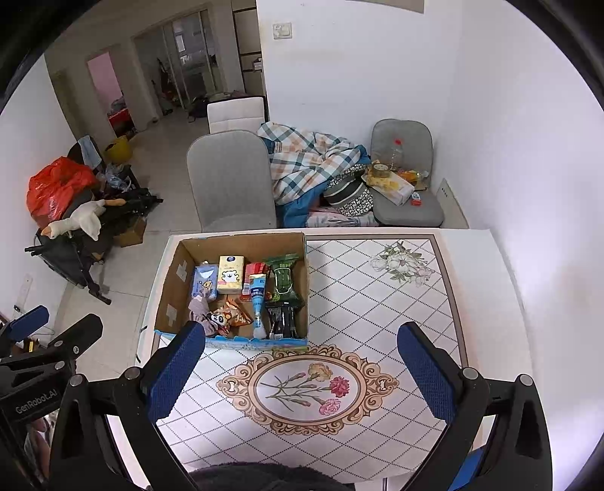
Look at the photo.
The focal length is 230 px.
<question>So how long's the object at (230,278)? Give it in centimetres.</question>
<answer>9.7 cm.</answer>
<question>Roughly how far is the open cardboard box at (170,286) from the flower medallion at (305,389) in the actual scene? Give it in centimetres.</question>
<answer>38.8 cm.</answer>
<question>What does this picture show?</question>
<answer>A robot's two dark arms reach over a table with a patterned cover, where an open cardboard box holds an assortment of small packaged items.</answer>
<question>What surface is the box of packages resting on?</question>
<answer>A table with a patterned white cover</answer>
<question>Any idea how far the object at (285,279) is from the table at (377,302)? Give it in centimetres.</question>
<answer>23.2 cm.</answer>
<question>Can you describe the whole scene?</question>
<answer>A table with a white, diamond-patterned cover and a floral design stands in a room with white walls, and an open cardboard box of colourful packages sits on it. Behind the table are grey chairs, with a plaid cloth and assorted items piled up there. Black robot arms with blue pads come in from the bottom corners, and a doorway and more of the home can be seen in the background.</answer>
